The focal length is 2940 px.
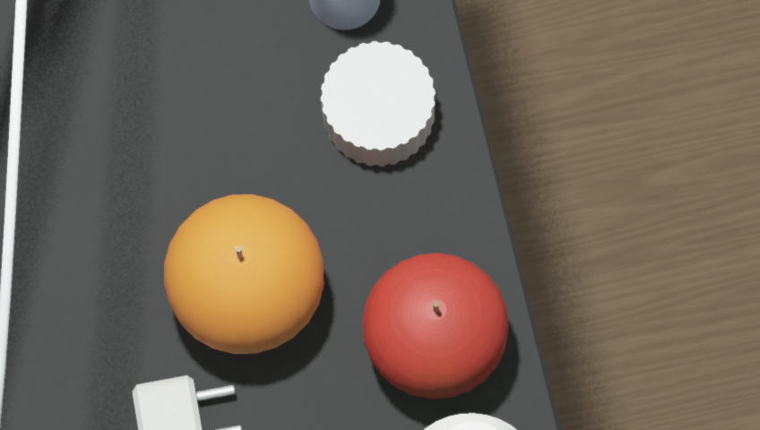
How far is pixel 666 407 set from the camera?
2069mm

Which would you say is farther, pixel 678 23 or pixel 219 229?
pixel 678 23

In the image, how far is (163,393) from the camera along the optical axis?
133.5 cm

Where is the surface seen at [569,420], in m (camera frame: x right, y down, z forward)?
(0.133, 0.145, 2.068)

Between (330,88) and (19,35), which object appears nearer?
(19,35)

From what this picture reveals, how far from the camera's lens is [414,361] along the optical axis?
1.30 meters

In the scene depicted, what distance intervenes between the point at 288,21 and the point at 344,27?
0.03 m

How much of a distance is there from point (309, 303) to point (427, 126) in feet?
0.36

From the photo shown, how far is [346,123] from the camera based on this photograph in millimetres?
1356

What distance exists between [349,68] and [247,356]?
0.464 feet

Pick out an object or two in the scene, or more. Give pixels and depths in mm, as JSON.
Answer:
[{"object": "cap", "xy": [378, 103], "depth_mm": 1358}]

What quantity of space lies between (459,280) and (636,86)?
2.800 ft

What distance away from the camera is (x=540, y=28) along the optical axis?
7.045 feet

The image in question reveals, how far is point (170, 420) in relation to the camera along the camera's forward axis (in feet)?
4.37

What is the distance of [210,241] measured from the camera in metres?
1.30

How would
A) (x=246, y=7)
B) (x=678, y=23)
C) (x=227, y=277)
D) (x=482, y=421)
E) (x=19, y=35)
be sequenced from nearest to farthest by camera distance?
(x=19, y=35), (x=482, y=421), (x=227, y=277), (x=246, y=7), (x=678, y=23)

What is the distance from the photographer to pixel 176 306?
4.316 ft

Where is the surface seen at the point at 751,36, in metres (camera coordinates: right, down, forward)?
(0.271, -0.130, 2.144)
